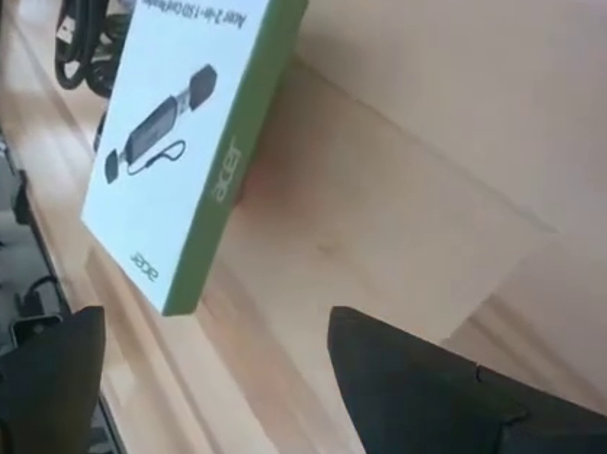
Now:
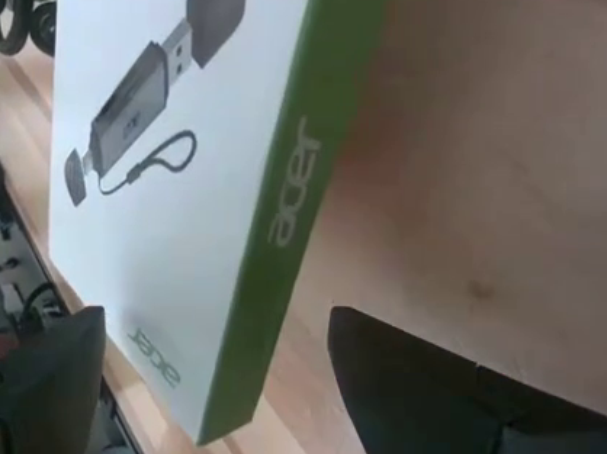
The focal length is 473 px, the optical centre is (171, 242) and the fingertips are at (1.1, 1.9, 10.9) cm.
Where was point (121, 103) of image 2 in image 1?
[149, 124]
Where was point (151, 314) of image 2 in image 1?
[149, 238]
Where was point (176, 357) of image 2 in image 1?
[158, 258]
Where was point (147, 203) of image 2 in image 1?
[154, 179]
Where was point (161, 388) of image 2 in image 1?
[146, 286]
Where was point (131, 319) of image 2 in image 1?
[136, 245]
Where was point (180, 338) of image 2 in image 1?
[163, 246]
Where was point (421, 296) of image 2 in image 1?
[295, 252]
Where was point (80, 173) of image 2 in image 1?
[116, 163]
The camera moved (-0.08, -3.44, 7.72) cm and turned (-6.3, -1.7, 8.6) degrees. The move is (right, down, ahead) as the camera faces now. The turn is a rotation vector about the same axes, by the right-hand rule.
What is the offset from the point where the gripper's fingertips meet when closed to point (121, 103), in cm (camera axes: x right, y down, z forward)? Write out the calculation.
Same point in image 1: (149, 124)
Lens distortion: small
Without the rotation = (149, 124) rotated by (6.3, 1.7, -8.6) degrees = (141, 71)
Disparity in y = 71 - 103 = -32 px
Pixels from centre = 71 - 242 = -171 px
Depth = (focal length * move down - pixels from centre * move ahead) / disparity = (473 * (-3.44) - (-171) * 7.72) / (-32) = (-1627.12 - (-1320.12)) / (-32) = -307 / (-32) = 9.6 cm
Right of the camera = (x - centre x) * depth / focal length = (121 - 171) * 9.6 / 473 = -1.0 cm
Down from the camera = (y - centre y) * depth / focal length = (103 - 242) * 9.6 / 473 = -2.8 cm
From the fingertips = (right, down, depth) - fingertips = (-1.0, -2.8, 9.6) - (1.1, 1.9, 10.9) = (-2.1, -4.7, -1.3) cm
Between the fingers? no
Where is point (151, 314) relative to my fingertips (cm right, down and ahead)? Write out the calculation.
Same point in image 1: (149, 238)
Lens distortion: small
Without the rotation = (149, 238) rotated by (6.3, 1.7, -8.6) degrees = (159, 188)
Disparity in y = 188 - 314 = -126 px
Pixels from centre = 188 - 242 = -54 px
Depth = (focal length * move down - pixels from centre * move ahead) / disparity = (473 * (-3.44) - (-54) * 7.72) / (-126) = (-1627.12 - (-416.88)) / (-126) = -1210.24 / (-126) = 9.6 cm
Right of the camera = (x - centre x) * depth / focal length = (151 - 171) * 9.6 / 473 = -0.4 cm
Down from the camera = (y - centre y) * depth / focal length = (314 - 242) * 9.6 / 473 = 1.5 cm
From the fingertips = (right, down, depth) - fingertips = (-0.4, 1.5, 9.6) - (1.1, 1.9, 10.9) = (-1.5, -0.4, -1.3) cm
Between the fingers? yes
